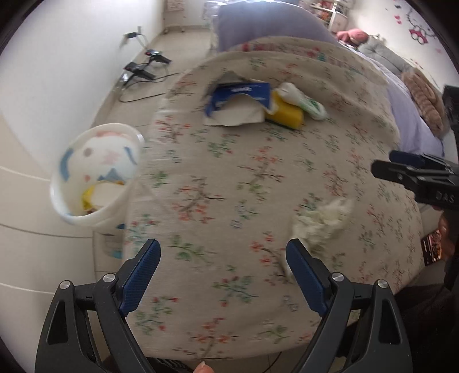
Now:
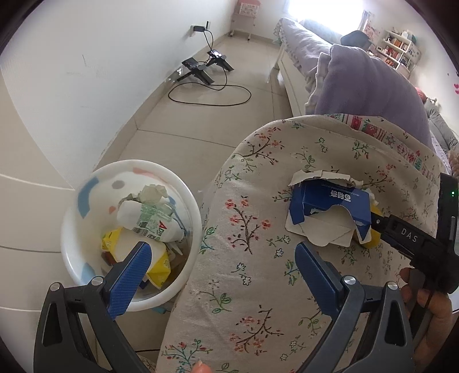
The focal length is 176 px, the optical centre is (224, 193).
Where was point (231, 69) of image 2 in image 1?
[169, 61]
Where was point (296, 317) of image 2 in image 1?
[233, 182]
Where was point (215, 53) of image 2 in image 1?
[152, 52]
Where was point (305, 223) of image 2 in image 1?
[218, 114]
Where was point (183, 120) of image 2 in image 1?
[136, 114]
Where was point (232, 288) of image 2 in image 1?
[167, 167]
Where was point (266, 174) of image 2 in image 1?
[185, 101]
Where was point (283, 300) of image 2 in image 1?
[214, 169]
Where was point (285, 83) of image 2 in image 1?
hidden
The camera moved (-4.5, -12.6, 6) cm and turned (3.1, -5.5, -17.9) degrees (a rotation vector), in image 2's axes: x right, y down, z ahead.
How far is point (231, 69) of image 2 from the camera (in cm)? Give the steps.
Same point in image 1: (169, 61)
Lens distortion: too large to triangulate
Depth: about 101.5 cm
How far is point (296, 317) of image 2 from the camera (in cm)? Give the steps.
Same point in image 1: (233, 182)
Lens distortion: too large to triangulate
Depth: about 14.1 cm
